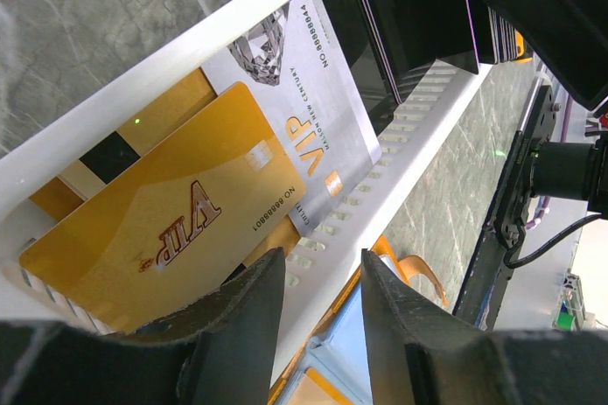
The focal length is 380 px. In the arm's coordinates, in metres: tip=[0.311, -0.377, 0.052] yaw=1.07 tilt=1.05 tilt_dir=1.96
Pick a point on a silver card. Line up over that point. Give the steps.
Silver card: pixel (317, 96)
Going straight down, the gripper lands at: (298, 250)
Gap right in the picture ≈ 0.011 m
Gap up in the picture ≈ 0.064 m
Picture right, in the arm's axes = (cos(yaw), sin(yaw)) = (cos(1.07), sin(1.07)) = (0.480, 0.877)
Picture up, in the arm's axes = (-sin(yaw), cos(yaw)) = (-0.877, 0.480)
Move = gap right × picture right + gap up × picture up = 0.011 × (0.480, 0.877) + 0.064 × (-0.877, 0.480) = (-0.051, 0.040) m
Goal = tip + move = (0.311, -0.377) + (-0.051, 0.040) = (0.260, -0.337) m
Length of the move = √((-0.051)² + 0.040²) = 0.065 m
Lined up already (within 0.02 m)? 0.065 ≥ 0.02, so no
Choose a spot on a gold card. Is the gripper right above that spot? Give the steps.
Gold card: pixel (159, 219)
Going straight down, the gripper lands at: (298, 250)
Gap right in the picture ≈ -0.055 m
Gap up in the picture ≈ 0.020 m
Picture right, in the arm's axes = (cos(yaw), sin(yaw)) = (cos(1.07), sin(1.07)) = (0.480, 0.877)
Picture up, in the arm's axes = (-sin(yaw), cos(yaw)) = (-0.877, 0.480)
Move = gap right × picture right + gap up × picture up = -0.055 × (0.480, 0.877) + 0.020 × (-0.877, 0.480) = (-0.044, -0.039) m
Goal = tip + move = (0.311, -0.377) + (-0.044, -0.039) = (0.267, -0.416) m
Length of the move = √((-0.044)² + (-0.039)²) = 0.059 m
Lined up (within 0.02 m)? 0.059 ≥ 0.02, so no
